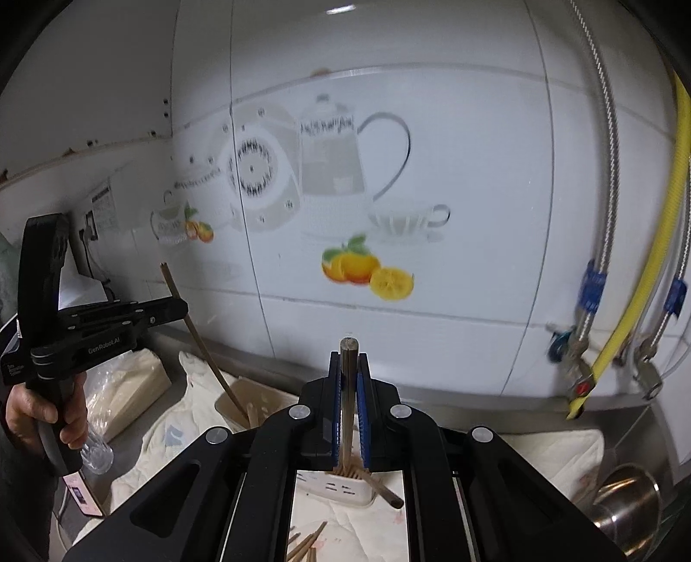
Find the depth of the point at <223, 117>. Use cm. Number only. 24.0
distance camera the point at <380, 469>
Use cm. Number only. 6.5
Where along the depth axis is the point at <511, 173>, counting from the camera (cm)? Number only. 18.1
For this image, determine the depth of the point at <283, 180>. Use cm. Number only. 25.7
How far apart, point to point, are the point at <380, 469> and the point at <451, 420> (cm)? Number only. 28.7
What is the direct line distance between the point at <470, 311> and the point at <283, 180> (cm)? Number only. 23.8
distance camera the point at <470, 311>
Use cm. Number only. 25.4
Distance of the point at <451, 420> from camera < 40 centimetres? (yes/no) Yes
